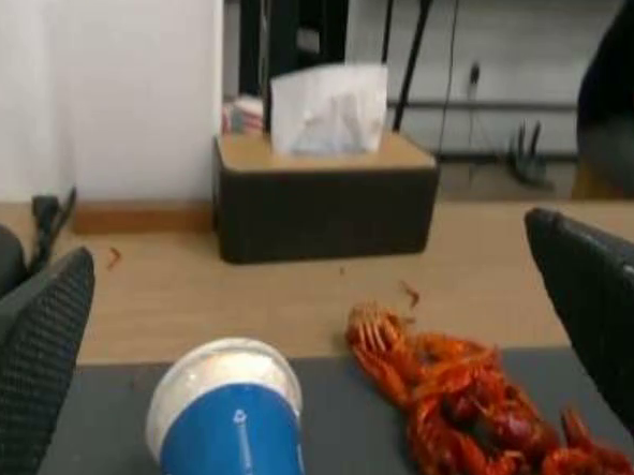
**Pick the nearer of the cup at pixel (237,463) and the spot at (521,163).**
the cup at pixel (237,463)

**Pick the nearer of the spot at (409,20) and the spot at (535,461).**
the spot at (535,461)

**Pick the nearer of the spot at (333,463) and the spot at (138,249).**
the spot at (333,463)

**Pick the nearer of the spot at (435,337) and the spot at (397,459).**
the spot at (397,459)

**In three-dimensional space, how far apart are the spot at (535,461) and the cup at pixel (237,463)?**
~8 in

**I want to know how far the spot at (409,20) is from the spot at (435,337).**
~95 in

